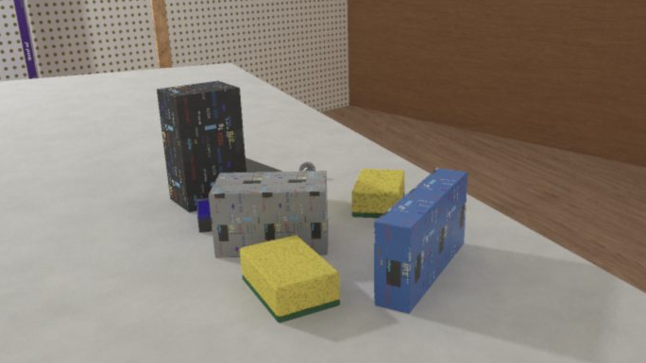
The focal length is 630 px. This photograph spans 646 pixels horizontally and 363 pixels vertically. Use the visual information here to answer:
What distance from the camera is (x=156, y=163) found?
1062 millimetres

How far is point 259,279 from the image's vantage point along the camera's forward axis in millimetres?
617

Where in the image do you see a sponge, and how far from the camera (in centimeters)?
(377, 191), 80.5 centimeters

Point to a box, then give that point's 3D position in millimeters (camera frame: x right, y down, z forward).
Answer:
(418, 239), at (89, 54, 587)

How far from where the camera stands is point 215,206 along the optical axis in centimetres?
70.1

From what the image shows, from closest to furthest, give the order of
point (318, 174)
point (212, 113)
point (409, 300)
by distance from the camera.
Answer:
point (409, 300) < point (318, 174) < point (212, 113)

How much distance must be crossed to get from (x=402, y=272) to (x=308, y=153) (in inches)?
21.11

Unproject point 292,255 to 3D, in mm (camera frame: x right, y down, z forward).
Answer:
(-31, 75, 638)

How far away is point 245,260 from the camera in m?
0.649

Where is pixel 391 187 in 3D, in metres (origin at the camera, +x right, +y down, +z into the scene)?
(0.089, 0.007, 0.819)

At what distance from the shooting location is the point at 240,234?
712 mm

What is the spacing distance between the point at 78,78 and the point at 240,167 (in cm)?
113.5

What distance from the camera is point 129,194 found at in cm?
92.6

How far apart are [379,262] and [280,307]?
10.1 centimetres

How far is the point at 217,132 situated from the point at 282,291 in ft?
1.082

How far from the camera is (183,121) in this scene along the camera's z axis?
815 millimetres

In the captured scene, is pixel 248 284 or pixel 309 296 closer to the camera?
pixel 309 296

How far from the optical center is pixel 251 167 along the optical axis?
1002 millimetres

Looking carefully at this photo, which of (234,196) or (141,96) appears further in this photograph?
(141,96)
